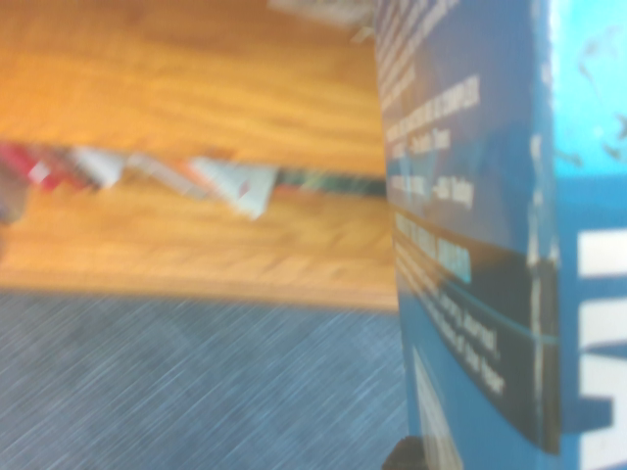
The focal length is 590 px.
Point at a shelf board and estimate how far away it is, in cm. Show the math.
Position in the image: (140, 239)
Opposite edges: (197, 296), (203, 201)
Size in the image = √((203 - 197)² + (296 - 201)²) = 95 px
Physical size ≈ 17.3 cm
Distance from the camera = focal length × physical size / size in the image = 590 × 17.3 / 95 = 107.4 cm
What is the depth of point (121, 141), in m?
0.700
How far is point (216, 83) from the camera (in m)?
0.715
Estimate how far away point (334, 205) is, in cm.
112.8
